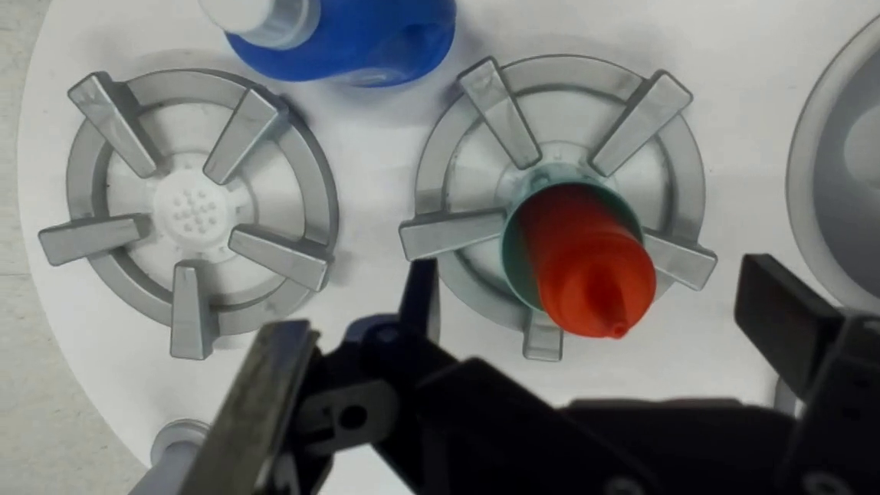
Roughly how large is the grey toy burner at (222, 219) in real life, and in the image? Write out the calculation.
Physical span: about 13.0 cm
Endpoints: (67, 186), (335, 243)
Apparent span = sqrt((335 - 67)^2 + (243 - 186)^2) = 274 px
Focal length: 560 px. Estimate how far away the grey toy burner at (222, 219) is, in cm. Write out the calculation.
Depth = focal length * physical span / apparent span = 560 * 13.0 / 274 = 26.6 cm
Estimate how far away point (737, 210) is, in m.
0.264
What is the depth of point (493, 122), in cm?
23.8
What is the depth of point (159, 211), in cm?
26.5
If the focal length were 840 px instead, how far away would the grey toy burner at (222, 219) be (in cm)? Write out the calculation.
Depth = focal length * physical span / apparent span = 840 * 13.0 / 274 = 39.9 cm
